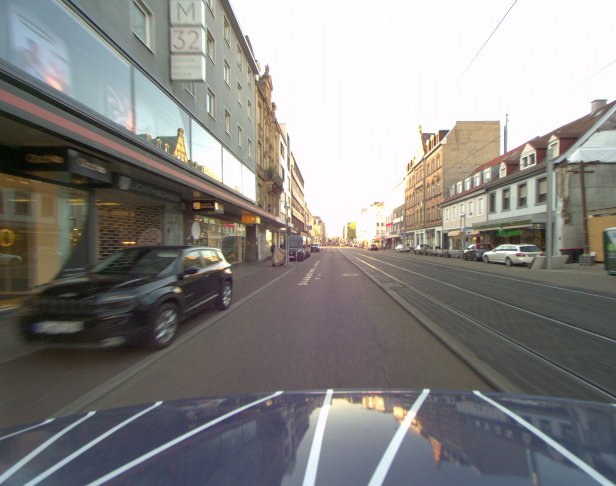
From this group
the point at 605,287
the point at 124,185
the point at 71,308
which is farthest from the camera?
the point at 605,287

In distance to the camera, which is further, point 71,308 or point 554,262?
point 554,262

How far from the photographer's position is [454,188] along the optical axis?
38.6 meters

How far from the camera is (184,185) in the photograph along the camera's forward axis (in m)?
9.65

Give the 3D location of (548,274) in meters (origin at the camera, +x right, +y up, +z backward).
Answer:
(12.66, -1.67, -13.98)

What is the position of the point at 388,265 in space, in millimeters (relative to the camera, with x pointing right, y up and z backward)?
(5616, -1554, -19258)

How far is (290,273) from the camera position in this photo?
16.6 metres

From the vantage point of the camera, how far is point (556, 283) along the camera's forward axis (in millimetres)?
10612

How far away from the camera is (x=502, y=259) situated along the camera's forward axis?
18992 millimetres

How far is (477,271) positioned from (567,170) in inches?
491

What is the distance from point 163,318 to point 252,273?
39.7 ft

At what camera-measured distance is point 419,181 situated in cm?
5149

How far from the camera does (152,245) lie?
11313 mm

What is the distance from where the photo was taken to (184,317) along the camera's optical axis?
508cm

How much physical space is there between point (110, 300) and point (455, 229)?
3969 cm

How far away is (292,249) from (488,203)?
21023 mm

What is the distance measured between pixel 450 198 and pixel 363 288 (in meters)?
33.8

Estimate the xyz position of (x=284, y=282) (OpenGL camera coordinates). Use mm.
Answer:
(-1039, -1771, -12935)

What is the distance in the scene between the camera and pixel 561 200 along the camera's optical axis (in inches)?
747

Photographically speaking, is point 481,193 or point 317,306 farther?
point 481,193

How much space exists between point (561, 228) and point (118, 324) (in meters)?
25.7

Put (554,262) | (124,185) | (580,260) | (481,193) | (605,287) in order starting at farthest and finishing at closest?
(481,193) > (580,260) > (554,262) > (605,287) > (124,185)

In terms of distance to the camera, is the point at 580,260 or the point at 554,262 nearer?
the point at 554,262
